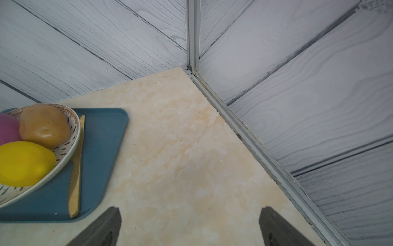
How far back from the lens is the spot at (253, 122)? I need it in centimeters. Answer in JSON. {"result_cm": 35.2}
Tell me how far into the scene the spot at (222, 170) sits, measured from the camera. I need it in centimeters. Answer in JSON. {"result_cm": 25.6}
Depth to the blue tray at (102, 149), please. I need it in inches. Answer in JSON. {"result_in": 10.9}
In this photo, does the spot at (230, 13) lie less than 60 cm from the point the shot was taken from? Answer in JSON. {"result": true}
